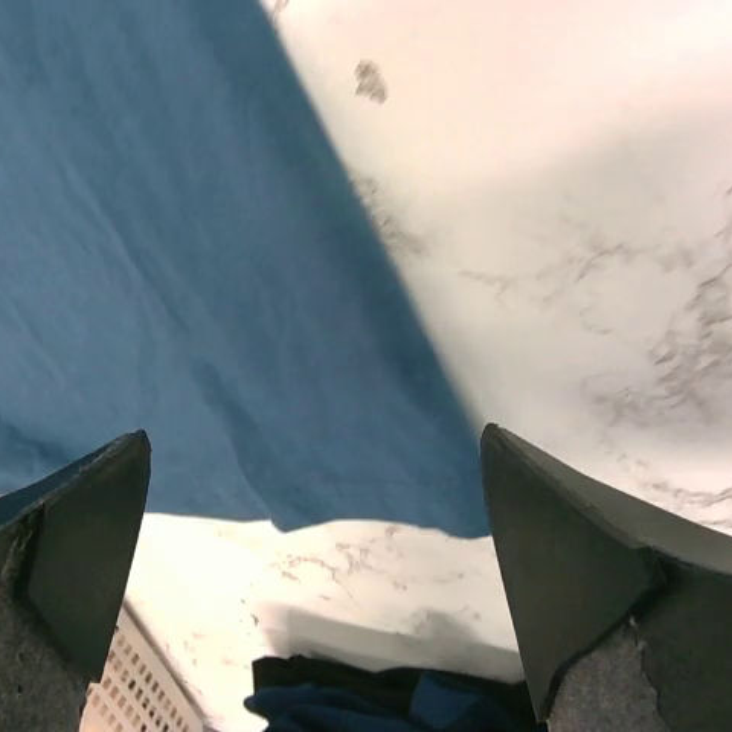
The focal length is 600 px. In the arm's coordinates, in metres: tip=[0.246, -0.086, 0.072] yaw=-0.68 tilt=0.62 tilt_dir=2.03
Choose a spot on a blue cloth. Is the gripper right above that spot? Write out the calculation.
Blue cloth: pixel (441, 708)
Going straight down, the gripper lands at: (418, 330)
Gap right in the picture: about 0.040 m
Gap up in the picture: about -0.150 m
Picture right, in the arm's axes = (cos(yaw), sin(yaw)) = (cos(-0.68), sin(-0.68)) = (0.778, -0.629)
Picture up, in the arm's axes = (-sin(yaw), cos(yaw)) = (0.629, 0.778)
Move = gap right * picture right + gap up * picture up = 0.040 * (0.778, -0.629) + (-0.150) * (0.629, 0.778) = (-0.063, -0.142) m
Target = tip + move = (0.246, -0.086) + (-0.063, -0.142) = (0.183, -0.228) m
Length of the move = sqrt((-0.063)^2 + (-0.142)^2) = 0.155 m
Lined up (within 0.02 m)? 0.155 >= 0.02, so no
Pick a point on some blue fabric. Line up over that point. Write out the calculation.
Blue fabric: pixel (99, 191)
Going straight down, the gripper lands at: (418, 330)
Gap right in the picture: about -0.139 m
Gap up in the picture: about 0.020 m
Picture right, in the arm's axes = (cos(yaw), sin(yaw)) = (cos(-0.68), sin(-0.68)) = (0.778, -0.629)
Picture up, in the arm's axes = (-sin(yaw), cos(yaw)) = (0.629, 0.778)
Move = gap right * picture right + gap up * picture up = -0.139 * (0.778, -0.629) + 0.020 * (0.629, 0.778) = (-0.096, 0.103) m
Target = tip + move = (0.246, -0.086) + (-0.096, 0.103) = (0.150, 0.017) m
Length of the move = sqrt((-0.096)^2 + 0.103^2) = 0.141 m
Lined up before the move (within 0.02 m)? 0.141 >= 0.02, so no
